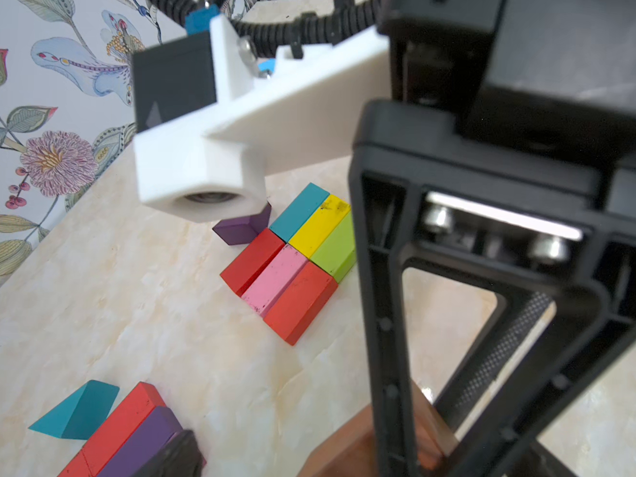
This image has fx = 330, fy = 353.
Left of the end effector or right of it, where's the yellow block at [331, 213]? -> left
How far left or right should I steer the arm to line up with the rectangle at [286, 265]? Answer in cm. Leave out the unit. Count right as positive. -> -5.9
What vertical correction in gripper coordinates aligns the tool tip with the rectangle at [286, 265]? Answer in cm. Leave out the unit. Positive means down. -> 4.0
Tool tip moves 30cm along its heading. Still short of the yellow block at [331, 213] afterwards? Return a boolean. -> false
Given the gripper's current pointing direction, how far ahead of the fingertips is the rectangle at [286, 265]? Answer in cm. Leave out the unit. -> 19.1
